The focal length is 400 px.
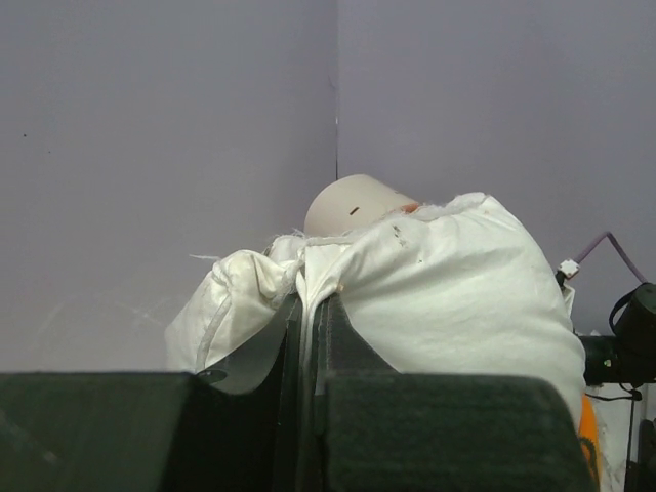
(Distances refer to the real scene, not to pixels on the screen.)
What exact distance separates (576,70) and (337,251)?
27.53 inches

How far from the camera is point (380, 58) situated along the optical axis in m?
0.821

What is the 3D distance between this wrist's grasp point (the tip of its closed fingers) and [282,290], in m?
0.014

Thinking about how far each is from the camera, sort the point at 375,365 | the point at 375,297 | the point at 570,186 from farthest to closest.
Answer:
the point at 570,186 → the point at 375,297 → the point at 375,365

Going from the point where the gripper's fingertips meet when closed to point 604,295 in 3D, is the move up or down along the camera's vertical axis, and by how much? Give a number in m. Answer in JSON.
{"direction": "down", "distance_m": 0.073}

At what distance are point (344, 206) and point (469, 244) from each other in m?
0.608

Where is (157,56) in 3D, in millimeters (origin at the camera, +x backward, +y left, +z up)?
(-550, 241, 269)

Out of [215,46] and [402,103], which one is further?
[402,103]

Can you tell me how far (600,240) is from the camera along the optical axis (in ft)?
2.460

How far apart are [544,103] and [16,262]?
2.736 feet

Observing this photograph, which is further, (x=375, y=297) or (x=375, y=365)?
(x=375, y=297)

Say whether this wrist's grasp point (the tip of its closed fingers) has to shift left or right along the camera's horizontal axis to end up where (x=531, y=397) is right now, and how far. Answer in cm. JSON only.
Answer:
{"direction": "right", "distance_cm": 2.3}

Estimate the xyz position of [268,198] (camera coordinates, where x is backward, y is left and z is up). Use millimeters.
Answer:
(-845, 134, 112)

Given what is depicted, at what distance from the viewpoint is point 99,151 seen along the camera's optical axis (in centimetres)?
52.3

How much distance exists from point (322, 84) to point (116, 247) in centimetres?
54.3

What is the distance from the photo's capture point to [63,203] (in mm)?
505

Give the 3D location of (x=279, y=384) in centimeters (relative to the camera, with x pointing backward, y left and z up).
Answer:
(-6.7, 0.9, -2.2)

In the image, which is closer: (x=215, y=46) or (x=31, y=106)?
(x=31, y=106)

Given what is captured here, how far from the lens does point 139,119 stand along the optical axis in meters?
0.556

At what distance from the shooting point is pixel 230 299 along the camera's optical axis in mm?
152

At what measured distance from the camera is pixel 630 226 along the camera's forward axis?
2.381 ft

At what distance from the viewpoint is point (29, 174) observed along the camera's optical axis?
1.518ft

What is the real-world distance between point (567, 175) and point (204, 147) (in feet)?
2.148

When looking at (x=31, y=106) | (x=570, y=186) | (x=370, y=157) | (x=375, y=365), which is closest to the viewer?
(x=375, y=365)

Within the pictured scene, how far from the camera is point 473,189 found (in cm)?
85.5

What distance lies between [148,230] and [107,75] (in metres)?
0.226

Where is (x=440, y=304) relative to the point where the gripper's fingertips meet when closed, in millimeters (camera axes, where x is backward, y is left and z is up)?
(-26, -54, -5)
